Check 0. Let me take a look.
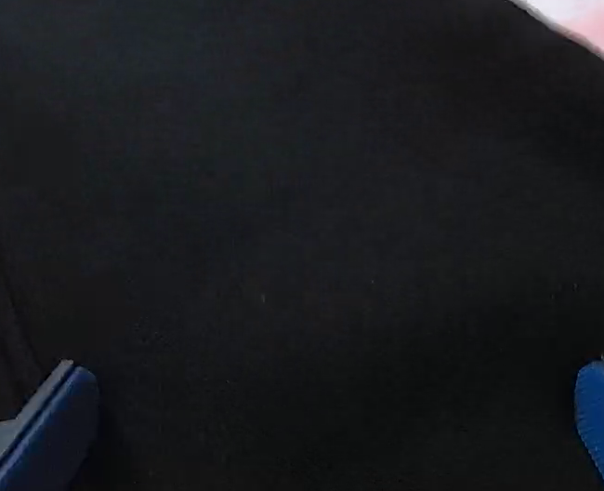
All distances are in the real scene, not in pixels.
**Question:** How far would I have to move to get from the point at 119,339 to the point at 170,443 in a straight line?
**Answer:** ~26 millimetres

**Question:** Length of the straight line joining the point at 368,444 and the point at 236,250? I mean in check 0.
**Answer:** ~53 millimetres

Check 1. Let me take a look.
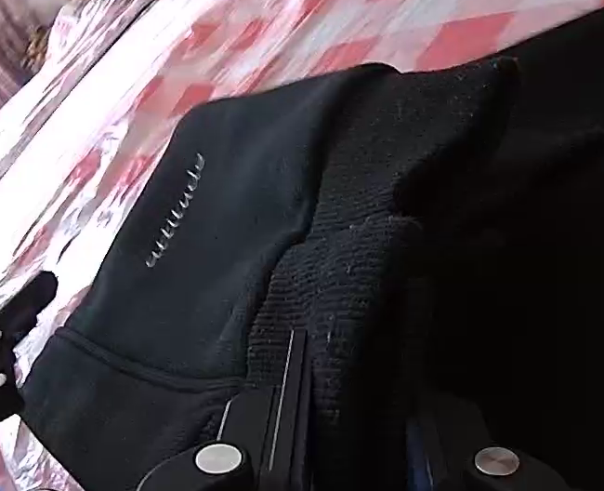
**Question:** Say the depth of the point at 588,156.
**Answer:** ~174 millimetres

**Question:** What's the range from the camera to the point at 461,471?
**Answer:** ~74 millimetres

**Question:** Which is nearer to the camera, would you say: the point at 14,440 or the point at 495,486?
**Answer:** The point at 495,486

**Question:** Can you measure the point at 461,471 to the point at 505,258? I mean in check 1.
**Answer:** ~121 millimetres

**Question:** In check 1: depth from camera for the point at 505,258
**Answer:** ~183 millimetres

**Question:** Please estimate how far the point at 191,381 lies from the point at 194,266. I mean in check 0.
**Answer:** ~27 millimetres

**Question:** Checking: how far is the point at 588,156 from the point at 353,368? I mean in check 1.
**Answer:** ~125 millimetres

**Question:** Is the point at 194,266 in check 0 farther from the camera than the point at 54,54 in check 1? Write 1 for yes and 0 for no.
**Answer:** 0

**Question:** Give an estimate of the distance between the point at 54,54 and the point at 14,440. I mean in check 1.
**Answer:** ~3490 millimetres

